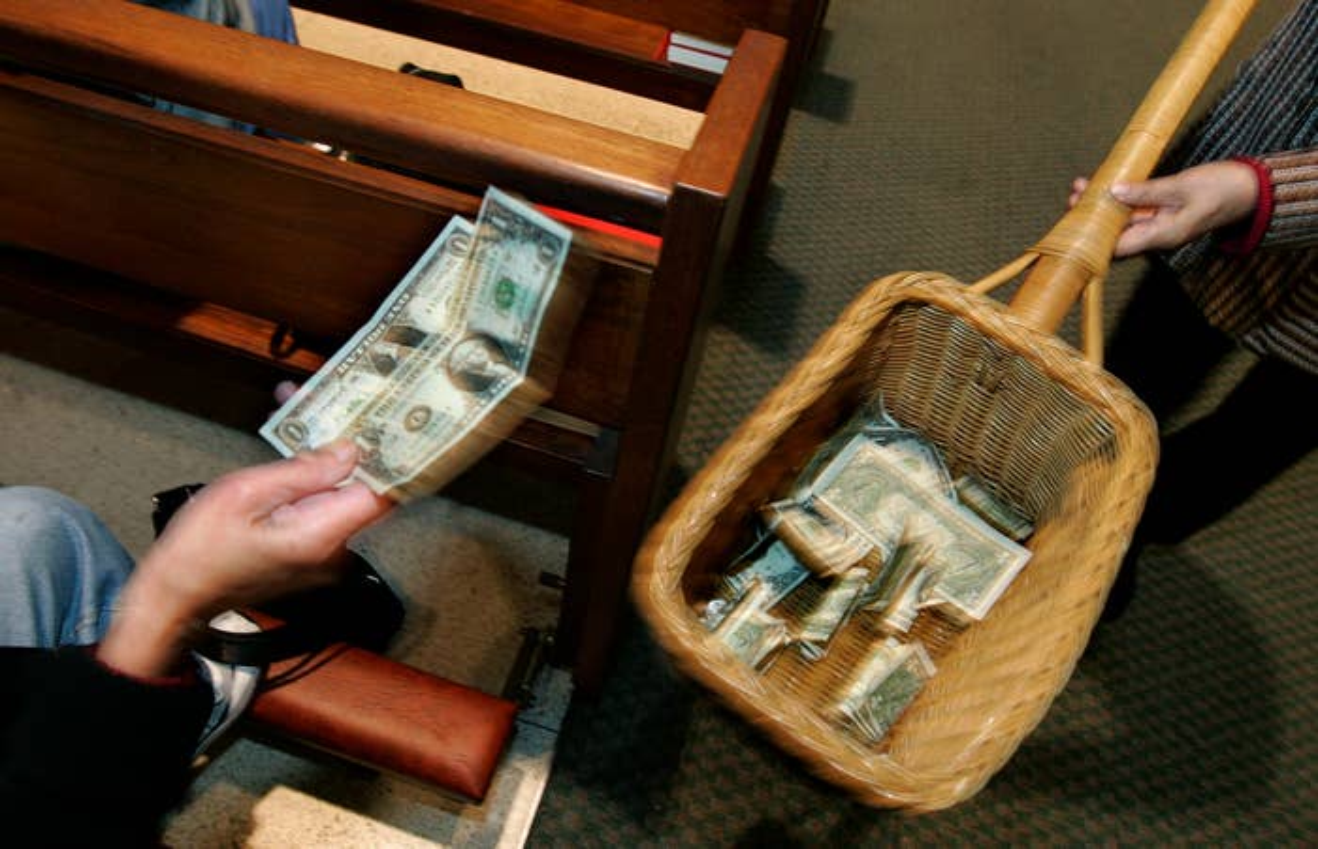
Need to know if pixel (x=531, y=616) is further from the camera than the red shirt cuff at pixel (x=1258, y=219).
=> yes
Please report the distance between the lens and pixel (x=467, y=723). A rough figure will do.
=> 78 cm
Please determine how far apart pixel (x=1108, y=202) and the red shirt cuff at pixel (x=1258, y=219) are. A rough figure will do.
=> 10 cm
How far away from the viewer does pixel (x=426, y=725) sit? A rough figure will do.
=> 77 cm
